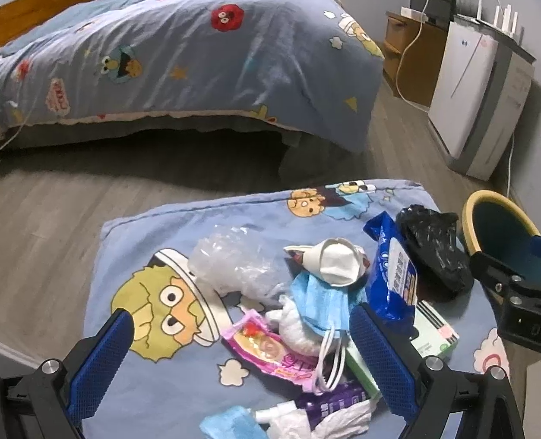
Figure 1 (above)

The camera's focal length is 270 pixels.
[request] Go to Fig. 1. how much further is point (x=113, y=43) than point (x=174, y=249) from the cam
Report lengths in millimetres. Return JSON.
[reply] {"estimate_mm": 196}
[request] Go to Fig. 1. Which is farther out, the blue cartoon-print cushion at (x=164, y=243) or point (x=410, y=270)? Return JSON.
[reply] {"estimate": "blue cartoon-print cushion at (x=164, y=243)"}
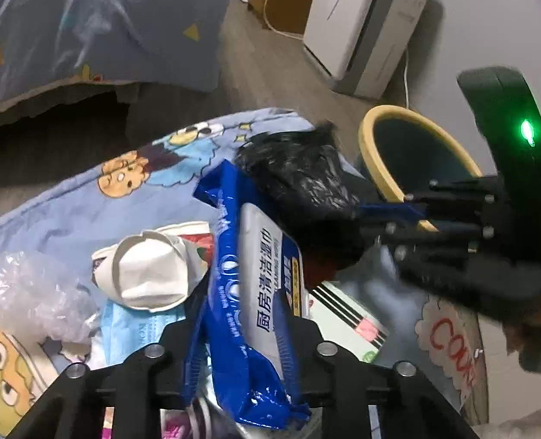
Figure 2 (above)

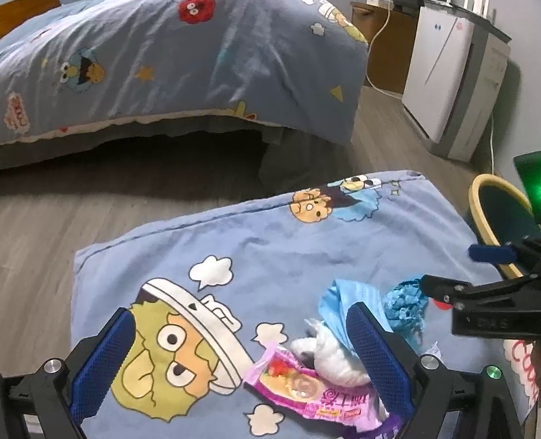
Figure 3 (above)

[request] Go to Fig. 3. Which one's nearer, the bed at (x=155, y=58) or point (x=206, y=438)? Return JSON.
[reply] {"estimate": "point (x=206, y=438)"}
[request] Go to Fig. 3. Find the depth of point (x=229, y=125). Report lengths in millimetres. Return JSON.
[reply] {"estimate_mm": 589}
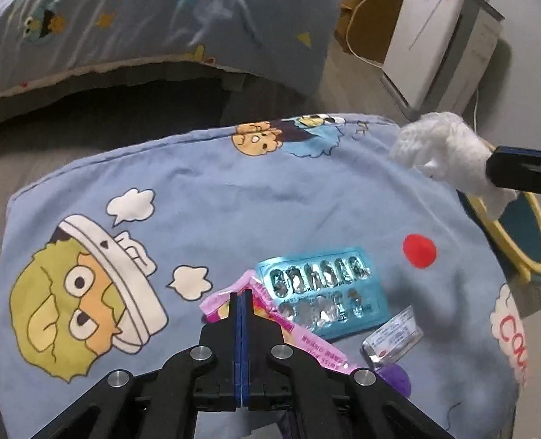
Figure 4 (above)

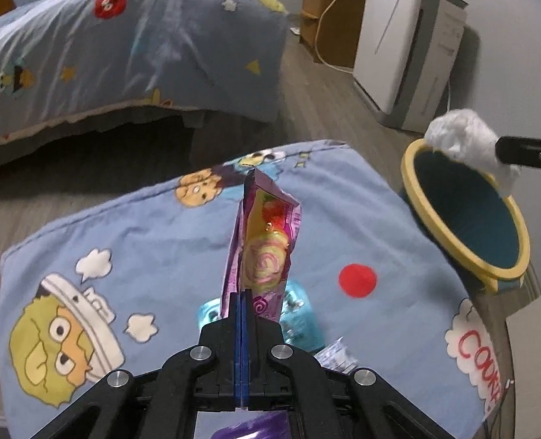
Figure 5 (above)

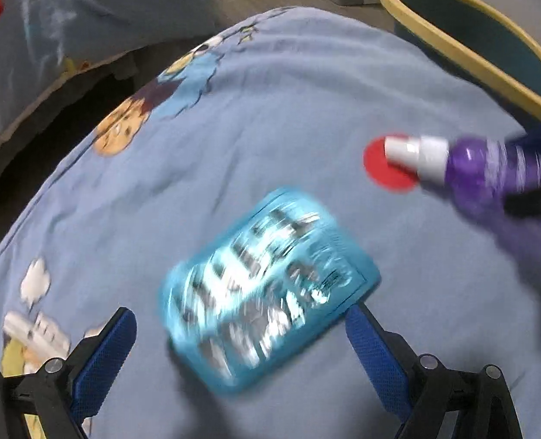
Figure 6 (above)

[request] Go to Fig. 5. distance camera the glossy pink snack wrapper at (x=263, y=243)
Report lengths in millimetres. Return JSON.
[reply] {"estimate_mm": 135}
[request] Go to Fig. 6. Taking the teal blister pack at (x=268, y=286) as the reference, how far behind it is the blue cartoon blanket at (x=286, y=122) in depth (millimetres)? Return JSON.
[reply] {"estimate_mm": 40}
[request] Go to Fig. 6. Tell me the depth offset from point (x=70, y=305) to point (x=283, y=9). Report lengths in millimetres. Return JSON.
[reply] {"estimate_mm": 81}
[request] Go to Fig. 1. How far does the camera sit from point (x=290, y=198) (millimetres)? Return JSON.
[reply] {"estimate_mm": 382}
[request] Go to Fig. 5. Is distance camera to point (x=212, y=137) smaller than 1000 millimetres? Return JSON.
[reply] {"estimate": true}
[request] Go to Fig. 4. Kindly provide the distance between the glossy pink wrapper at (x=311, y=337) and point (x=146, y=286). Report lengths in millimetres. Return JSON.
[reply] {"estimate_mm": 122}
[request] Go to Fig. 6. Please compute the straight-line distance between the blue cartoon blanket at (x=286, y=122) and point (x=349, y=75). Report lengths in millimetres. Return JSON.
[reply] {"estimate_mm": 62}
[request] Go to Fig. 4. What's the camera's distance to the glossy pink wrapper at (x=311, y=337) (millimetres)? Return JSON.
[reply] {"estimate_mm": 155}
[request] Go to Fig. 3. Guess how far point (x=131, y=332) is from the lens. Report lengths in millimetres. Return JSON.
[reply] {"estimate_mm": 94}
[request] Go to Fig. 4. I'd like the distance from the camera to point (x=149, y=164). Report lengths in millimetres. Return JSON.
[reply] {"estimate_mm": 235}
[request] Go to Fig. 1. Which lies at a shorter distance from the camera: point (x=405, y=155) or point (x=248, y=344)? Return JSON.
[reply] {"estimate": "point (x=248, y=344)"}
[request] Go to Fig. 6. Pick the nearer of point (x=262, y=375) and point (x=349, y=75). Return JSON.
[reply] {"estimate": "point (x=262, y=375)"}
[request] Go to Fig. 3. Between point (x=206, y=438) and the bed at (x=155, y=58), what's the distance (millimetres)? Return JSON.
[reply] {"estimate_mm": 636}
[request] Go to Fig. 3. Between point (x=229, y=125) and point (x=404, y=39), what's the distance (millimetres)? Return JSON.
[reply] {"estimate_mm": 1217}
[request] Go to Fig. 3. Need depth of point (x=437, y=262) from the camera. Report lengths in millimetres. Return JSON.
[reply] {"estimate_mm": 281}
